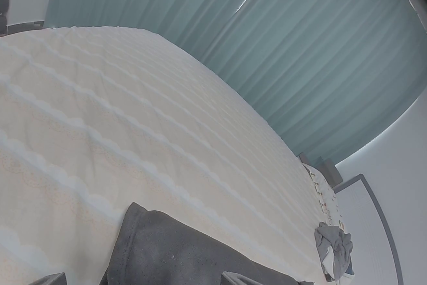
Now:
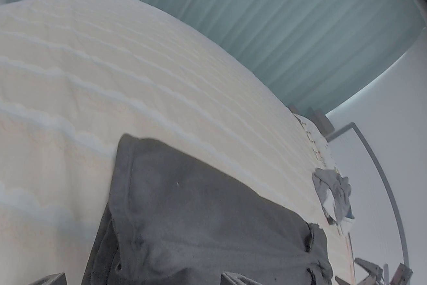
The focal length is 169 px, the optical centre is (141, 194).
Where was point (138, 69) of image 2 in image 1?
[155, 126]
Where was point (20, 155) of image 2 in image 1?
[36, 212]
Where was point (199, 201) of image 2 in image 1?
[190, 273]
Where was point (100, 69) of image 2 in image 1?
[120, 124]
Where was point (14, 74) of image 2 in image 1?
[38, 119]
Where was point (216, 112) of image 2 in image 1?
[224, 173]
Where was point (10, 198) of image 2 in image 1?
[23, 252]
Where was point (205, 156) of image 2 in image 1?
[205, 223]
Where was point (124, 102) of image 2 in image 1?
[137, 164]
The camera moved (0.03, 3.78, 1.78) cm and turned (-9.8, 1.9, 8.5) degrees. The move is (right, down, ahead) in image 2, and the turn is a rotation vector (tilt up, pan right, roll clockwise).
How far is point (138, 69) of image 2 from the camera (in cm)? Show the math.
In image 1: (155, 126)
Lens distortion: too large to triangulate
Depth by eye: about 23.0 cm
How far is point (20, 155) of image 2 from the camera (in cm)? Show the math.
In image 1: (36, 212)
Lens distortion: too large to triangulate
Depth by eye: about 11.5 cm
